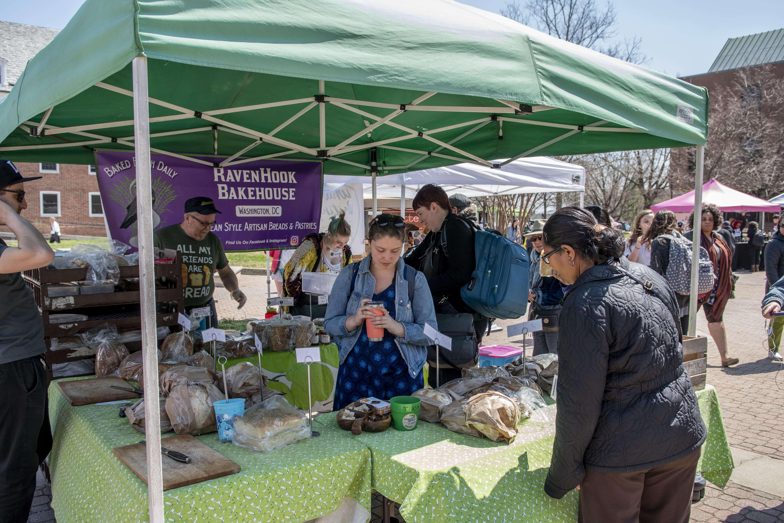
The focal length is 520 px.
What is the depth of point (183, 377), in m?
2.50
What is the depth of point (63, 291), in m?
3.08
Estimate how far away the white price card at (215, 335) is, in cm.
255.5
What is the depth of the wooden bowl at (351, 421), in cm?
230.1
